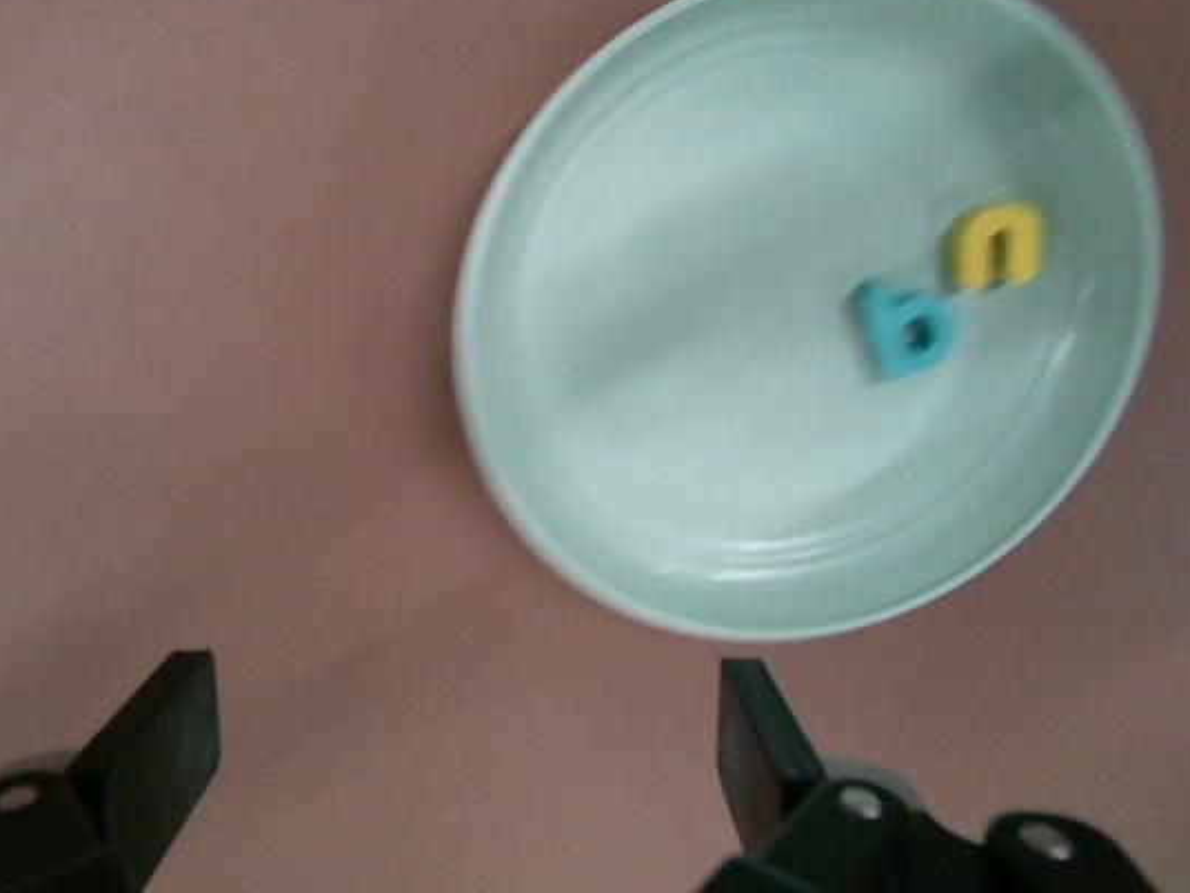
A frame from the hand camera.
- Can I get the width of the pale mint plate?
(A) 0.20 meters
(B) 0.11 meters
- (A) 0.20 meters
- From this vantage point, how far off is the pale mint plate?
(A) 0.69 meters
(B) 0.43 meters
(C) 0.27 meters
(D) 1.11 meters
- (C) 0.27 meters
